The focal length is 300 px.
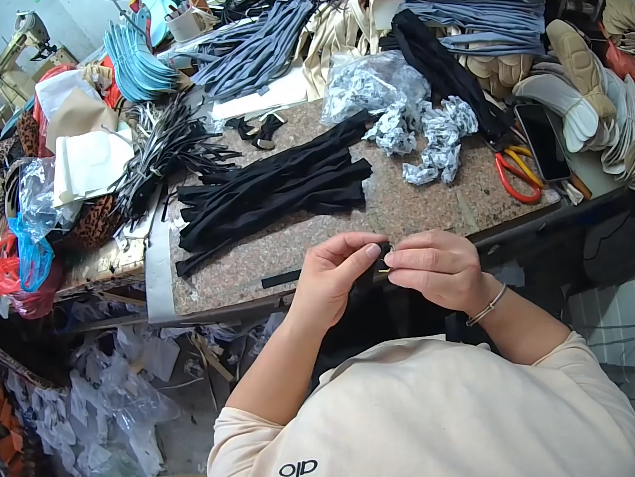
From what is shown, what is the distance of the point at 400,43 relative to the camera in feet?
1.501

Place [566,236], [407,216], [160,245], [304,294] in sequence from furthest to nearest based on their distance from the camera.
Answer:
[566,236] > [160,245] > [407,216] > [304,294]

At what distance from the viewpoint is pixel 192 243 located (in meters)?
0.458

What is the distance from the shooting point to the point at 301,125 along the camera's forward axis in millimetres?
518

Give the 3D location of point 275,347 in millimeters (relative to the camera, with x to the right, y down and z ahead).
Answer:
(-45, 118, 304)

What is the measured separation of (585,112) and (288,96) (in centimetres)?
59.4

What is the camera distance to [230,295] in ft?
1.461

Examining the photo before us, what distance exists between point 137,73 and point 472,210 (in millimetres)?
797

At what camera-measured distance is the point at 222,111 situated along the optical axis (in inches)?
23.01

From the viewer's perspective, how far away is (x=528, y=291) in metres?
0.990

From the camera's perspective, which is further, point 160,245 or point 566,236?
point 566,236

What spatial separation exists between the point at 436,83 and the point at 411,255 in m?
0.383

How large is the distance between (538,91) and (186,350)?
4.824 ft

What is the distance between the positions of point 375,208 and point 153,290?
42.1 centimetres

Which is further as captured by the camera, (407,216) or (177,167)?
(177,167)

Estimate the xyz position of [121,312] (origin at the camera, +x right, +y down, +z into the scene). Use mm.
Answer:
(-947, 371, 1175)

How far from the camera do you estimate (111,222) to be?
20.62 inches

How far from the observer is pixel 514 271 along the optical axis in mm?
977

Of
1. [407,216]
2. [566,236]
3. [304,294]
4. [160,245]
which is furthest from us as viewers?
[566,236]

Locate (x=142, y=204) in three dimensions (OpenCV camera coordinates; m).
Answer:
(-0.353, -0.062, 0.519)

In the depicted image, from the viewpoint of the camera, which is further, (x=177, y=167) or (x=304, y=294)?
(x=177, y=167)

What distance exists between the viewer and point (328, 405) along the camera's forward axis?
24.2 centimetres

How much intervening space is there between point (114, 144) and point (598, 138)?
1.028 metres
